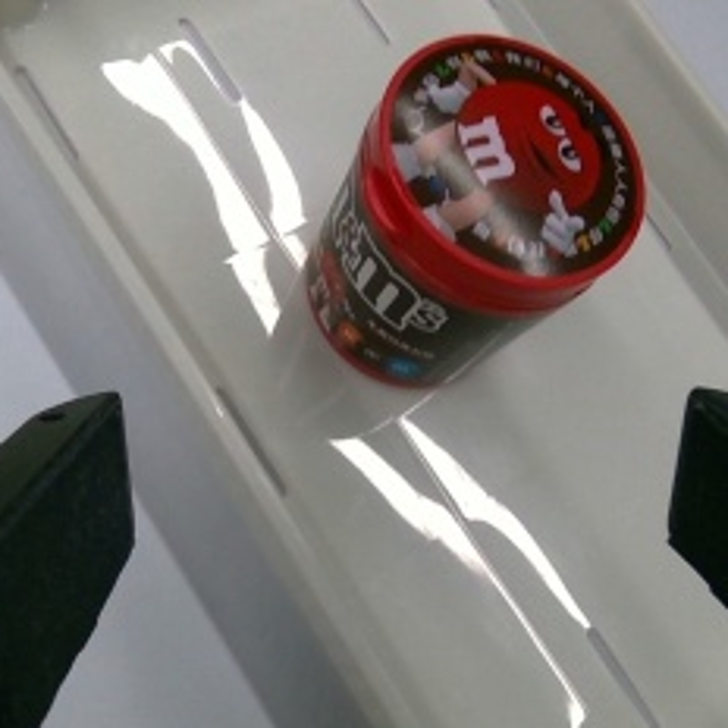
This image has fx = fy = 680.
Suppose two copies of the tin seen at (481, 218) slid sideways at the same speed in opposite directions. Which way, left or right, is the one that exits the photo last going?
left
With the camera turning leftward, would whatever is at the centre of the current view leave the shot later or earlier than the tin seen at (481, 218)?
later
Which way should a virtual pan shift the view, right or left, so that the white tray seen at (497, 622) drifts toward the edge?
left
